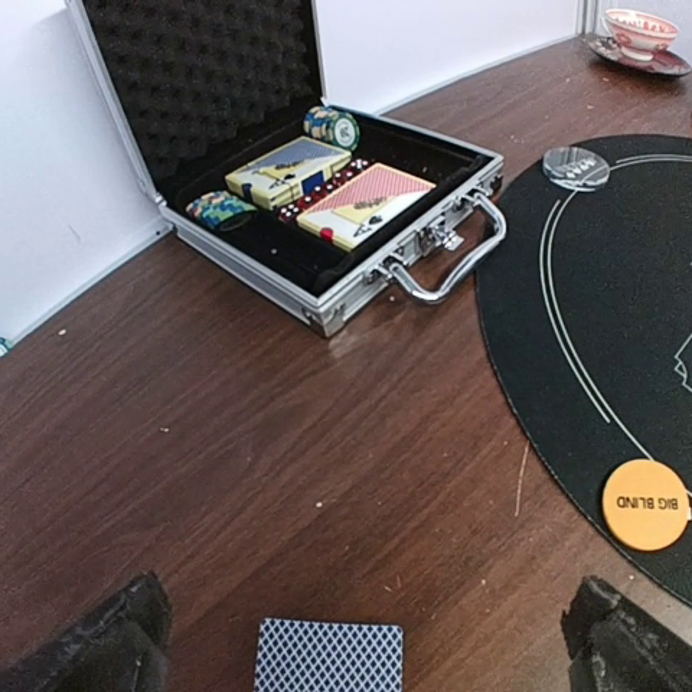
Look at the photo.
[request] What's the distance from the claw tips to the orange disc?
[reply] 18.4 centimeters
